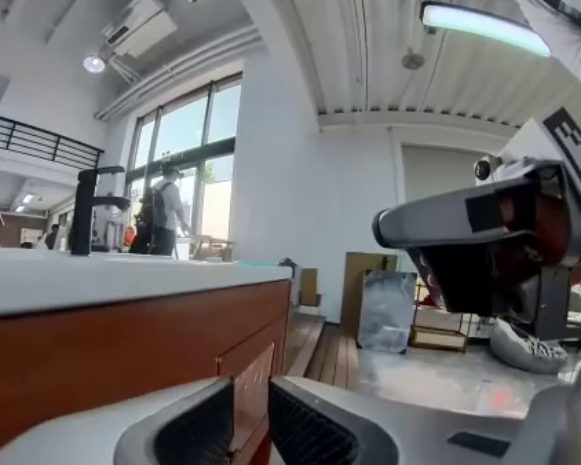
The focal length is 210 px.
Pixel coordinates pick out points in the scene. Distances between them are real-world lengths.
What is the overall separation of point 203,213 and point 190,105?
2.891 meters

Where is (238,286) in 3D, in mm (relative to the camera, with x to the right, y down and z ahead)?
(-64, 67, 249)

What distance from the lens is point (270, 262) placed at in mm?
2977

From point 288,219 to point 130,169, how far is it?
479.3 cm

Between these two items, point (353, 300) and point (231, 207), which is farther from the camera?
point (231, 207)

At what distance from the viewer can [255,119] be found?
11.273 feet

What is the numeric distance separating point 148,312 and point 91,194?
1.249ft

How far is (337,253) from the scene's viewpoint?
2804 mm

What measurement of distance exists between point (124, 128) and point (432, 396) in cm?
778.9

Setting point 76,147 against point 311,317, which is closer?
point 311,317

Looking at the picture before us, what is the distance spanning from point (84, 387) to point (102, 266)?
74 mm

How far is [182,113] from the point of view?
174.90 inches

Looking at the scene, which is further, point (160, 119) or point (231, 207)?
point (160, 119)

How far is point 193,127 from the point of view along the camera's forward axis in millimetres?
4229

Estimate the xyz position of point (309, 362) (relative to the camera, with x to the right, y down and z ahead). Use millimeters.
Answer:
(151, 853, 1229)

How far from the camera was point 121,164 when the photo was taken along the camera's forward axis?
4.475m

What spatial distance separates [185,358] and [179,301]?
0.054 metres

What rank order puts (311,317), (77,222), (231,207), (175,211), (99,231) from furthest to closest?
1. (99,231)
2. (231,207)
3. (311,317)
4. (175,211)
5. (77,222)

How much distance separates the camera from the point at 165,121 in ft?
14.992

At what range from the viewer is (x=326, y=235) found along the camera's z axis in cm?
287.4

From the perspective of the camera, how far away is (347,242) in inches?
110.27

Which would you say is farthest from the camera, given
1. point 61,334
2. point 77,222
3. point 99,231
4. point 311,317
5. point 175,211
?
point 99,231

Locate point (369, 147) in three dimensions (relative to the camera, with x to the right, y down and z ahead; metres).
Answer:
(1.117, -1.200, 2.933)
